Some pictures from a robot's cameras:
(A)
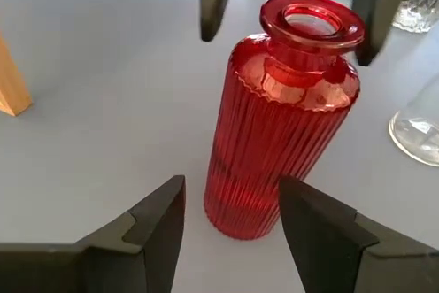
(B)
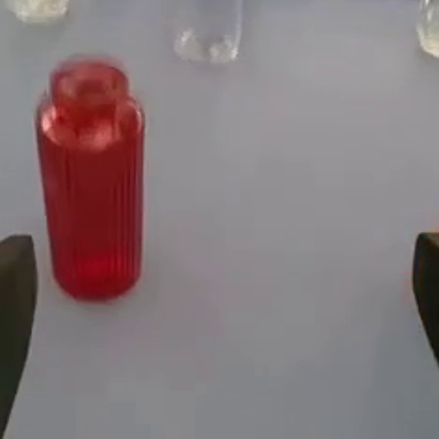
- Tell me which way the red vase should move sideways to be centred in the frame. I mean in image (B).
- right
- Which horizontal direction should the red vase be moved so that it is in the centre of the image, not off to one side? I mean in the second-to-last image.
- left
